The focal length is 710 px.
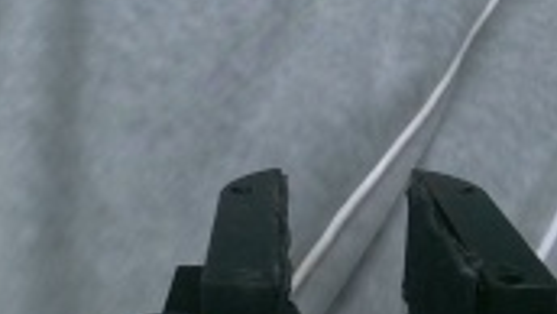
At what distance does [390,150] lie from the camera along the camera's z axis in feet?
0.552

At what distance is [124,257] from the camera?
6.16 inches

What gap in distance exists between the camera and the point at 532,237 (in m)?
0.158

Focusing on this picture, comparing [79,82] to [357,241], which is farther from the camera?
[79,82]

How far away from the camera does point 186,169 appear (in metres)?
0.167

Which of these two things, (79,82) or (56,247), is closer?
(56,247)

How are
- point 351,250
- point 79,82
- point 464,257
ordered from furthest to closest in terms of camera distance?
point 79,82 > point 351,250 > point 464,257

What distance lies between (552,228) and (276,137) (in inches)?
2.63

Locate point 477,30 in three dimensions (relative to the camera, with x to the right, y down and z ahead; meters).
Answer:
(0.054, -0.034, 0.190)

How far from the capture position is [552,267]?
0.156 metres

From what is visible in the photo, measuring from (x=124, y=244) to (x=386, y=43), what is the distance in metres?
0.083

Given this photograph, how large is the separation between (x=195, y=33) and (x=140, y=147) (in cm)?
3.6

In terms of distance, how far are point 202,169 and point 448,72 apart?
68 mm

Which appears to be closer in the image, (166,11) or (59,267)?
(59,267)

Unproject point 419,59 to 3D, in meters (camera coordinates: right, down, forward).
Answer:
(0.036, -0.025, 0.180)

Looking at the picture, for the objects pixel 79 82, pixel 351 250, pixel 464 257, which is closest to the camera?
pixel 464 257

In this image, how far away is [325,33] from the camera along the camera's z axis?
0.185 m

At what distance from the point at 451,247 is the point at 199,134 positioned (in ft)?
0.327

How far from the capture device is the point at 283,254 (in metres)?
0.081

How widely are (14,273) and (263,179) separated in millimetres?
84

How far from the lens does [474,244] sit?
8.0 centimetres

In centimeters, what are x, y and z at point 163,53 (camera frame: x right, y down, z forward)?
(-3.0, -2.7, 18.3)

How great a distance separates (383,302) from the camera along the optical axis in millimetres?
151
